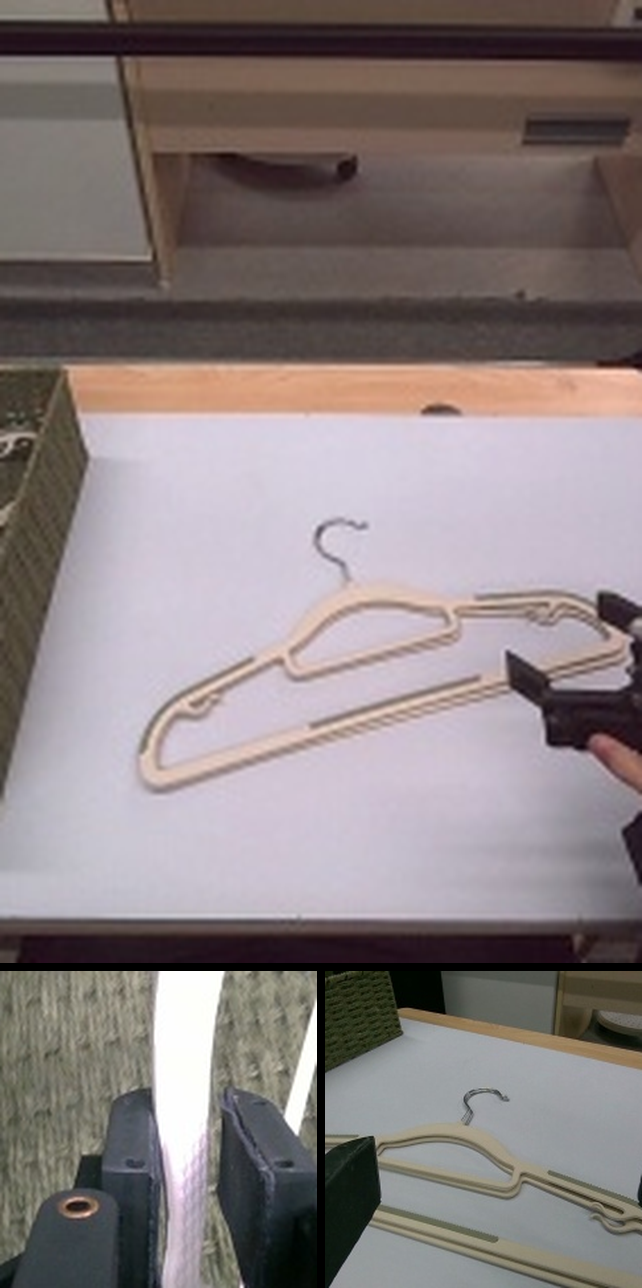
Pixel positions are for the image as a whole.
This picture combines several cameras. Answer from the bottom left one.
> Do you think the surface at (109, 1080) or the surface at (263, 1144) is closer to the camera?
The surface at (263, 1144)
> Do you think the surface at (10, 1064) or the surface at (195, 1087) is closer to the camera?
The surface at (195, 1087)
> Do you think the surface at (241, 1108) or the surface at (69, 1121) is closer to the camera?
The surface at (241, 1108)
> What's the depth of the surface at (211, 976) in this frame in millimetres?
90mm
